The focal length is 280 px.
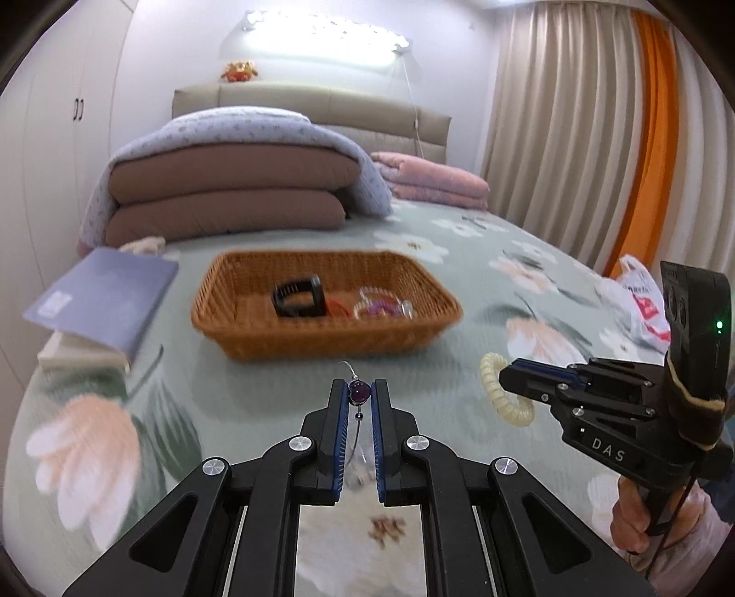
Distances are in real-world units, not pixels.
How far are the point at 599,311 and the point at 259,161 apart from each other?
921mm

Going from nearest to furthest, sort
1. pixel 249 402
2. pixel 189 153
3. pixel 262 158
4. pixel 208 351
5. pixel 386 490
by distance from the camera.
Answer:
pixel 386 490 < pixel 249 402 < pixel 208 351 < pixel 189 153 < pixel 262 158

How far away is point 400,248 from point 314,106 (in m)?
1.321

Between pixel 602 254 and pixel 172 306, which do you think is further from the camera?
pixel 602 254

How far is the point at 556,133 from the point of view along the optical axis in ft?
4.174

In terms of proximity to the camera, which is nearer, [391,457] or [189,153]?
[391,457]

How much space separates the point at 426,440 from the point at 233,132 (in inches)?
26.33

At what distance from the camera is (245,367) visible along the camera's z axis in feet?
0.893

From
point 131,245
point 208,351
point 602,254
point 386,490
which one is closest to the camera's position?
point 386,490

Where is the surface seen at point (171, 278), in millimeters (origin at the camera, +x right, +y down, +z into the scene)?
(-313, -60, 387)

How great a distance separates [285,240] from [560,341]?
580 mm

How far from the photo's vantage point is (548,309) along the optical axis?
497 mm

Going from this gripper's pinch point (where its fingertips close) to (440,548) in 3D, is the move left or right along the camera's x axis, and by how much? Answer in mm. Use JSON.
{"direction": "right", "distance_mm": 16}

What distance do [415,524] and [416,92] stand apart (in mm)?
2334

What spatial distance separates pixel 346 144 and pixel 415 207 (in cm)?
56.8

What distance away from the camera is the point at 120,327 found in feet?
0.816

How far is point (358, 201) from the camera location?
2.558 ft

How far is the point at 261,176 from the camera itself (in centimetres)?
56.1

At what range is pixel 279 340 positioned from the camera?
0.830 ft

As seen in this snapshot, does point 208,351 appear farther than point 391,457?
Yes

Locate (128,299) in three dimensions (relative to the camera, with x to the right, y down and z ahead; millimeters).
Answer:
(-319, -21, 291)

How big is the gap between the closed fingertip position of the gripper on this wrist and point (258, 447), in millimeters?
132

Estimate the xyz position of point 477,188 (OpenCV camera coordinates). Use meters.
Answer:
(0.631, -0.695, 1.360)

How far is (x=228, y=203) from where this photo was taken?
21.55 inches

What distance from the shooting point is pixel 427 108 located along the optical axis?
1.611 meters

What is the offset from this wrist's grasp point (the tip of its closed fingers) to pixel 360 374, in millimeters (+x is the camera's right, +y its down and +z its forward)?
(-1, 27, 160)

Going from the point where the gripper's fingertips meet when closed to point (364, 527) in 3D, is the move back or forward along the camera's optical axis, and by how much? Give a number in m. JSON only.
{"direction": "forward", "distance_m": 0.029}
